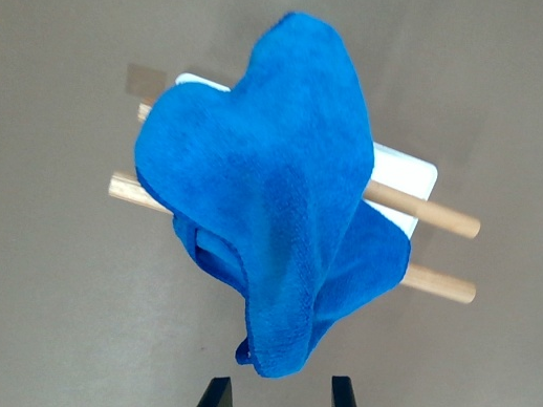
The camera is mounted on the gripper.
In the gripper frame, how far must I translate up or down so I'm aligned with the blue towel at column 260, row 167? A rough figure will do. 10 cm up.
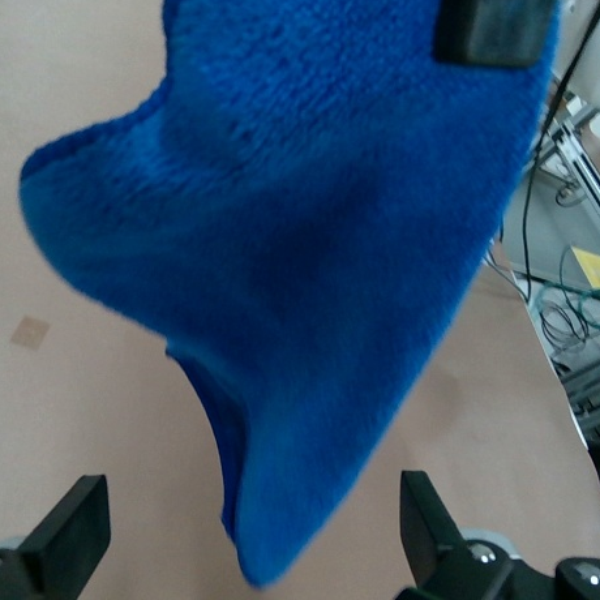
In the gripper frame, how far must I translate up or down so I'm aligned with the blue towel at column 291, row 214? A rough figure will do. 9 cm up.
